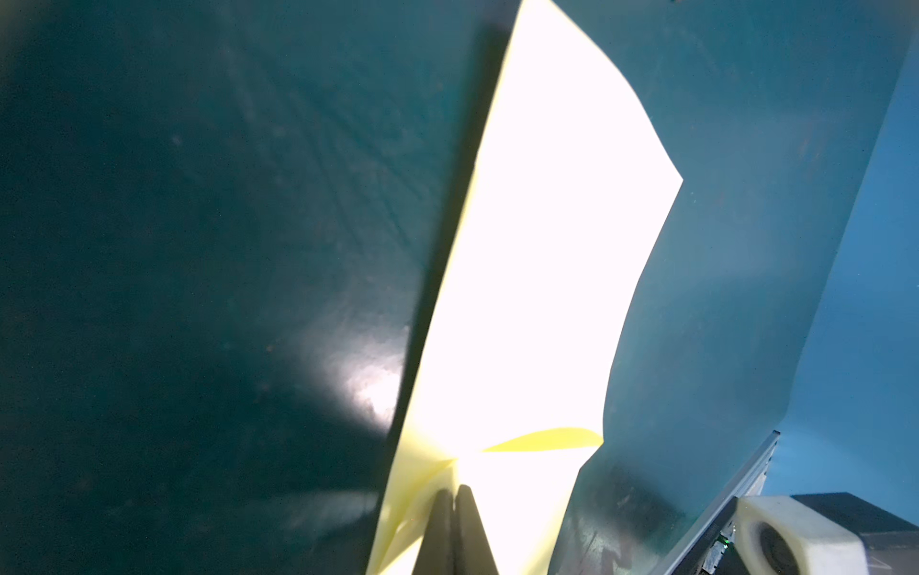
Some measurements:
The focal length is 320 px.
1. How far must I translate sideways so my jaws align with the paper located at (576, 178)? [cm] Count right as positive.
3.6
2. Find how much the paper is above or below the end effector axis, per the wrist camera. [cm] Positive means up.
7.6
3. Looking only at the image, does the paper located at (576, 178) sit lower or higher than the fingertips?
higher
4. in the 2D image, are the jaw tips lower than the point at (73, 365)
yes
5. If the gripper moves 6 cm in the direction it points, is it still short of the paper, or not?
no
